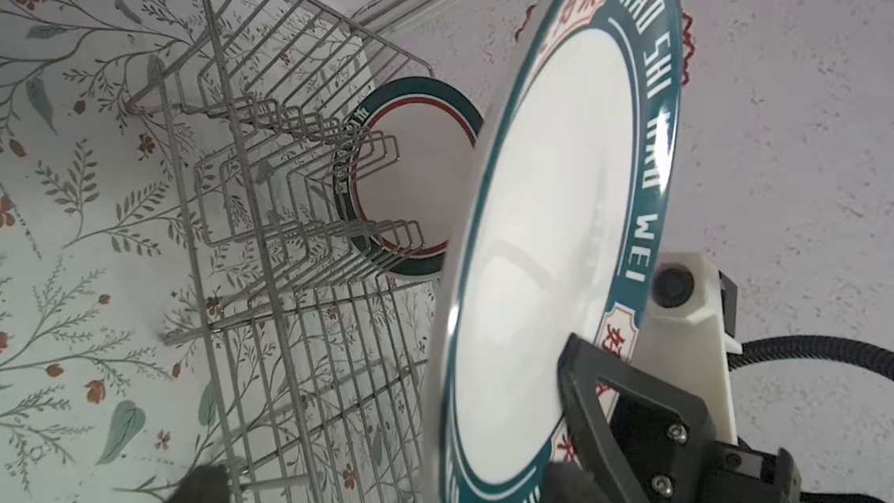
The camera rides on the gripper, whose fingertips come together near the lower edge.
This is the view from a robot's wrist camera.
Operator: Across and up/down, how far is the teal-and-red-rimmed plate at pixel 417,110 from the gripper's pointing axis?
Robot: 0.9 inches to the right, 3.0 inches down
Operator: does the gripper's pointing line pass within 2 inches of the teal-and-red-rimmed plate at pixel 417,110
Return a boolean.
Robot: false
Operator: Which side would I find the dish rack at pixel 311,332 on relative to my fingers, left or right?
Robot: left
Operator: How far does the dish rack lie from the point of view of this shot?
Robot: about 17.1 inches
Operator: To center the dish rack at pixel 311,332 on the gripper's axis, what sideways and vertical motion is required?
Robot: 2.6 inches to the left, 8.1 inches down
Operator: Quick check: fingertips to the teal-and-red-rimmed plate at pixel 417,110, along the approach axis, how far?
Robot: about 16.3 inches
